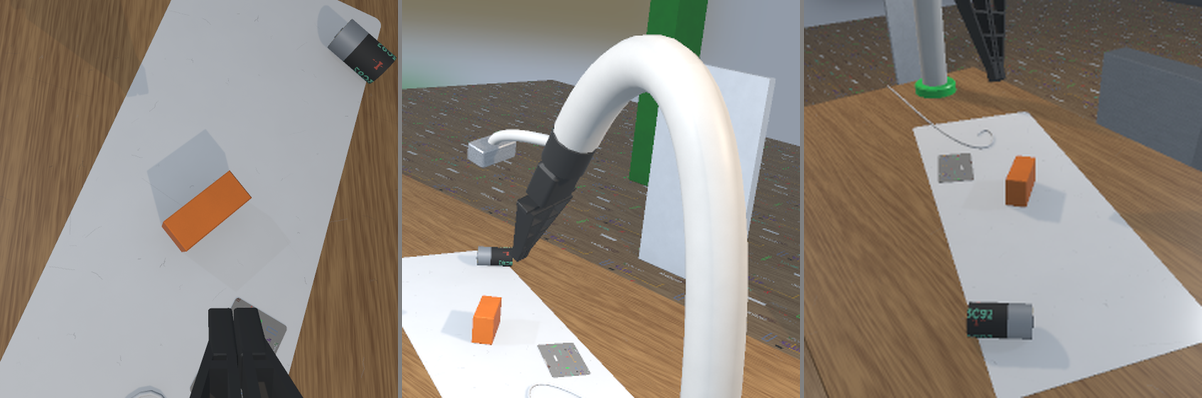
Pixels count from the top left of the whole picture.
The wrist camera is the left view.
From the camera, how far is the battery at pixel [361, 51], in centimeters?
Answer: It's 31.0 cm away.
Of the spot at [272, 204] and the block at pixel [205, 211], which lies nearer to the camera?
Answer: I'd say the block at pixel [205, 211].
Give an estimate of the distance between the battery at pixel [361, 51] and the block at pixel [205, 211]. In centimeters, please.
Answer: ~23.7 cm
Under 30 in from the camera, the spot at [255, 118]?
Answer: yes
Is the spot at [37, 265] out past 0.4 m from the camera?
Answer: no
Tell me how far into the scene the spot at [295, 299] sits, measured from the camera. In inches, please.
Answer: It's 11.1 in away.
